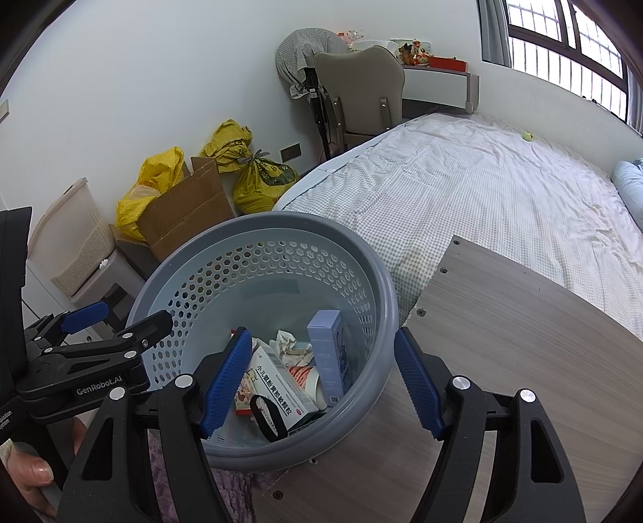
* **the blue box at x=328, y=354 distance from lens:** 307 millimetres.
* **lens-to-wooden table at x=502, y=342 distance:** 164 millimetres.
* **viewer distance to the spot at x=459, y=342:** 174 millimetres.
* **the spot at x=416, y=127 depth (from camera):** 826 millimetres.
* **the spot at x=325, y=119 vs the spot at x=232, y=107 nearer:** The spot at x=232, y=107.
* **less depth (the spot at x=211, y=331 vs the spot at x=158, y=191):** The spot at x=211, y=331.
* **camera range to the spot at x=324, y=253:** 282 millimetres.
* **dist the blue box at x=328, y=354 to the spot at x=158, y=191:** 852 millimetres.
